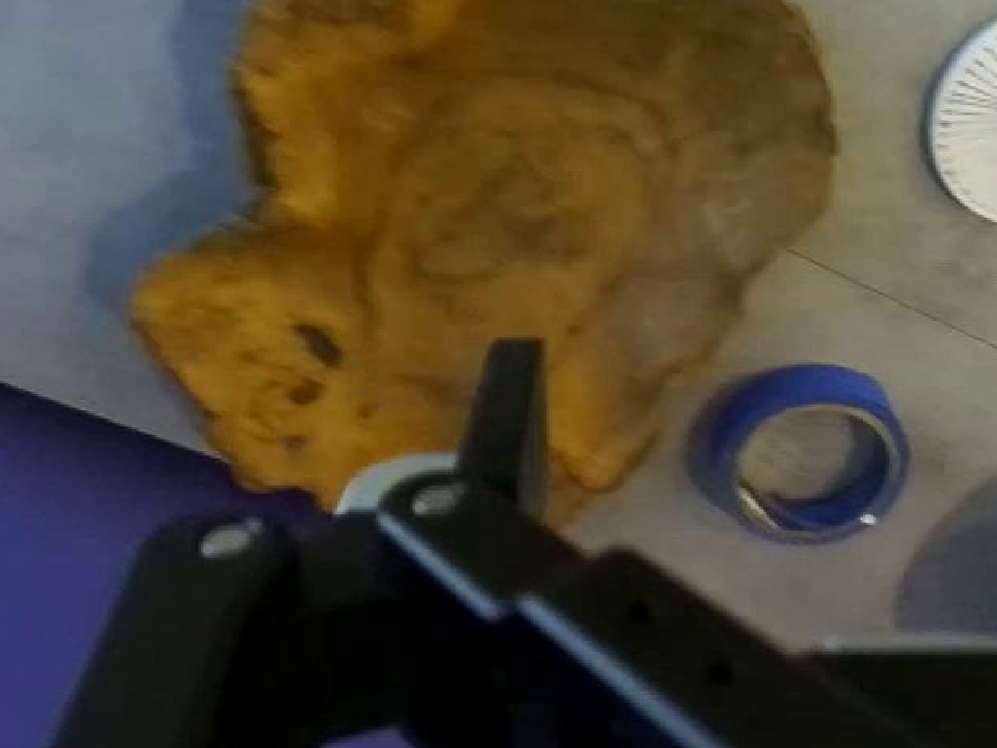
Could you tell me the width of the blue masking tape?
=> around 0.107 m
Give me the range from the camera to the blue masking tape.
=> around 0.560 m
